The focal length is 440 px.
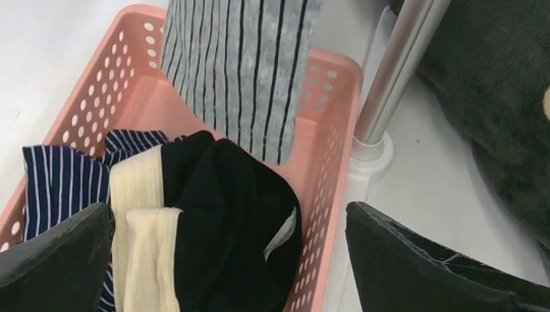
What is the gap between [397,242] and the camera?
10.7cm

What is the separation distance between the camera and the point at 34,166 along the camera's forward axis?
261 mm

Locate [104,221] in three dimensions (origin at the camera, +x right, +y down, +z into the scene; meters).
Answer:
(-0.054, 0.021, 0.135)

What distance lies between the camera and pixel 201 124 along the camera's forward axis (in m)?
0.41

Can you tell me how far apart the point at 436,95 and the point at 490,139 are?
0.08m

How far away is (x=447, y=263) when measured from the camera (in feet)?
0.31

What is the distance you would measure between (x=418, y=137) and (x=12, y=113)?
1.277ft

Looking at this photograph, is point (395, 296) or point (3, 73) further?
point (3, 73)

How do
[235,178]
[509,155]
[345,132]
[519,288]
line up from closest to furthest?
[519,288] → [235,178] → [345,132] → [509,155]

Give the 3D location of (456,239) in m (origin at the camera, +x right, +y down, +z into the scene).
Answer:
(0.156, 0.072, 0.397)

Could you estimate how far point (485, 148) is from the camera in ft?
1.31

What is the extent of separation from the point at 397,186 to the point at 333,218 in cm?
13.8

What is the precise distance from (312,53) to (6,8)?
33.9cm

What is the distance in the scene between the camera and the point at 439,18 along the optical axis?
26.5 centimetres

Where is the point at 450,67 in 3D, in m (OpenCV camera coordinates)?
(0.146, -0.074, 0.384)

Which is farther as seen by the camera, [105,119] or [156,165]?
[105,119]

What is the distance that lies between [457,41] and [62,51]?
0.37 m

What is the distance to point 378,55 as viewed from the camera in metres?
0.47

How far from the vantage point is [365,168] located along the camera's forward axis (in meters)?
0.39

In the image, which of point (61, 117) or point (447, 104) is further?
point (447, 104)

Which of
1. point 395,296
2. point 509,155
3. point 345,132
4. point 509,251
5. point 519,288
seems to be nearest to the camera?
point 519,288

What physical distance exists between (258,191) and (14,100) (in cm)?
25.9

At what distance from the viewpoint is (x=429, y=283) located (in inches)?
3.50
